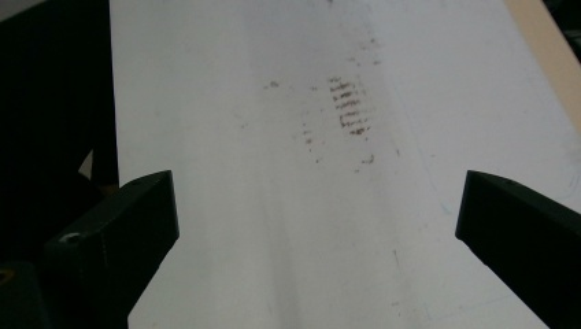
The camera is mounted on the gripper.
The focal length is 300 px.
(1) Depth to the point at x=417, y=84, please. [inches] Roughly is fine. Leave out the unit.
Solution: 14
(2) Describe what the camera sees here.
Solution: A pale, flat surface with dark brownish smudges fills most of the view, and some of the smudges form a row of short stripes. Two dark gripper fingers reach in from the left and right edges. The area on the far left is very dark, and a tan strip shows at the upper right.
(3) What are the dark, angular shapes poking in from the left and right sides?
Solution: They are most likely the fingers of the gripper that the camera is mounted on.
(4) Tell me the distance between the point at x=417, y=84 and the sheet seen at x=274, y=240. [inches] Roughly is fine. Leave out the unit.
Solution: 9
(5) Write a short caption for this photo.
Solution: Two dark gripper fingers over a pale, smudged flat surface.
